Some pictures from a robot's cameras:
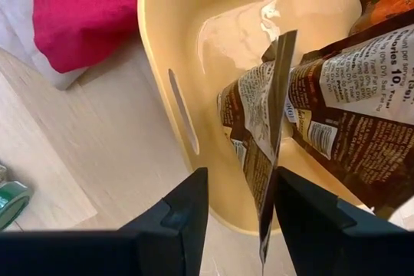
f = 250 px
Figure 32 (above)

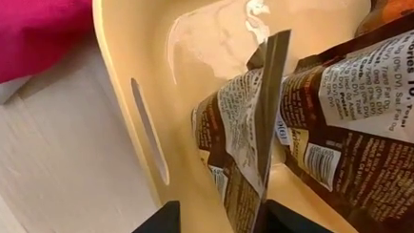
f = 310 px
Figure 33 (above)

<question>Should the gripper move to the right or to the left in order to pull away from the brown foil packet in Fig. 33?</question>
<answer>Left.</answer>
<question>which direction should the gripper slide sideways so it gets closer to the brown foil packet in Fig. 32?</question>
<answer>Right.</answer>
